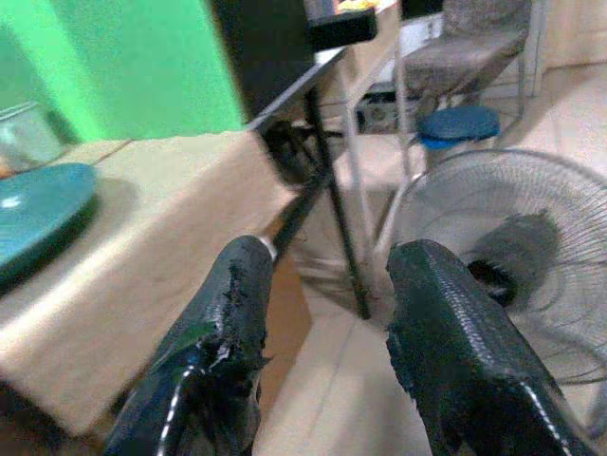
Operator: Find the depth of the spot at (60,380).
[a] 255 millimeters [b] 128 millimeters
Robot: [a]
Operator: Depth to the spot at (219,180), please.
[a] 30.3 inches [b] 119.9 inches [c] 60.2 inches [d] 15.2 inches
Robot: [d]
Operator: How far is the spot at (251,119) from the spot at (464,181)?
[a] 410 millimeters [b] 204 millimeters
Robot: [a]
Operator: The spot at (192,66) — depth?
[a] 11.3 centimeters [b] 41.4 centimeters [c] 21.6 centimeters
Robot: [b]
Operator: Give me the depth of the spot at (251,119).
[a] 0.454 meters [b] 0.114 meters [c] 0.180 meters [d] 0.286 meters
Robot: [a]
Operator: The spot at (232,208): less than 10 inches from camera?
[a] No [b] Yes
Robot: [a]
